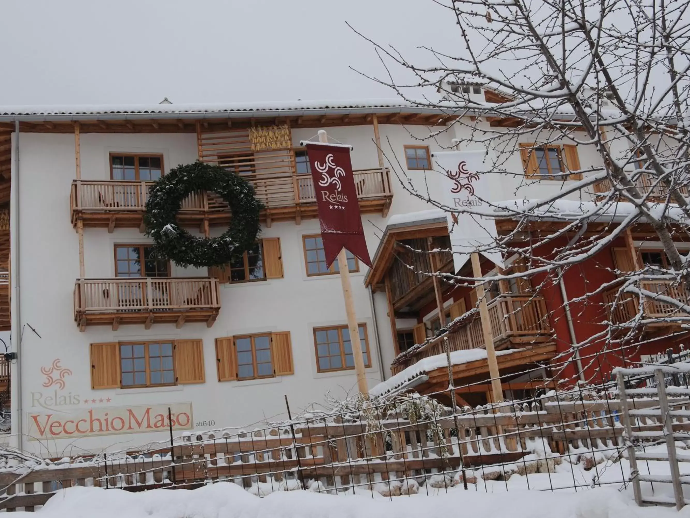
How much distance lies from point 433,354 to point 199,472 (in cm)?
979

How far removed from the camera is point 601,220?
15734mm

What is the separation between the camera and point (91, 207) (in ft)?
70.8

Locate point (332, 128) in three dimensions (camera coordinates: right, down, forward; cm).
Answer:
(-39, -421, 2492)

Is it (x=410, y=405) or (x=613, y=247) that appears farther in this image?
(x=613, y=247)

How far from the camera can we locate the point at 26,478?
833cm

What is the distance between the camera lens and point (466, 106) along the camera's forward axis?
6.02m

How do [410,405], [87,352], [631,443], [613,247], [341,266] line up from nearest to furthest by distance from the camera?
[631,443] → [410,405] → [341,266] → [613,247] → [87,352]

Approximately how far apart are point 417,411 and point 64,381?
13.5 meters

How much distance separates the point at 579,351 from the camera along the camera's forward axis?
1601 centimetres

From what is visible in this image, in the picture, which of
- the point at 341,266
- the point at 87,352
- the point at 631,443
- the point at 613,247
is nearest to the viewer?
the point at 631,443

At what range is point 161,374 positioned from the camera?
21501 mm

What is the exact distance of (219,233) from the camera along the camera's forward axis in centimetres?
2337

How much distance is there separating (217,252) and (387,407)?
38.0 ft

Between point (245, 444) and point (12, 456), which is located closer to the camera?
point (12, 456)

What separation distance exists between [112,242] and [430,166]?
33.6 ft

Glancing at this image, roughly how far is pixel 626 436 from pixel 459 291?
1410cm

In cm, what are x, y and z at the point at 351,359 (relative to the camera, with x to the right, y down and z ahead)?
(19, 296, 2273)

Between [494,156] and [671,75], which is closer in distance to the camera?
[671,75]

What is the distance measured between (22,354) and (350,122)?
39.3 ft

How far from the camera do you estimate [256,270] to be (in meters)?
23.3

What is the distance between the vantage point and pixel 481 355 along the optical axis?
15711 mm

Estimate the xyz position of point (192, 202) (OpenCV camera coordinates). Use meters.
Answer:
(-4.48, -1.66, 22.61)
